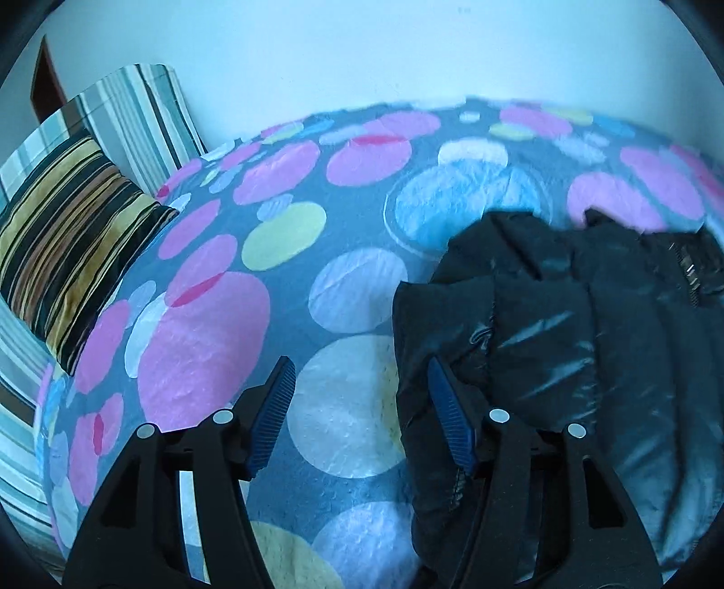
Depth to the bedspread at column 217, row 335, please. Reply in plain English. -> Relative to the camera, the bedspread at column 217, row 335 sits at a depth of 8.3 inches.
Depth to point column 386, row 62, please. Reply in plain English. -> Relative to the camera, point column 386, row 62 sits at a depth of 15.8 inches.
Depth to point column 431, row 310, please. Reply in plain English. -> Relative to the camera, point column 431, row 310 sits at a depth of 5.1 inches.
Depth to point column 180, row 425, please. Reply in plain English. -> Relative to the camera, point column 180, row 425 sits at a depth of 6.4 inches.
Depth to point column 190, row 358, please. Reply in plain English. -> Relative to the camera, point column 190, row 358 sits at a depth of 8.0 inches.
Depth to point column 376, row 121, please. Reply in plain English. -> Relative to the camera, point column 376, row 121 sits at a depth of 16.1 inches.
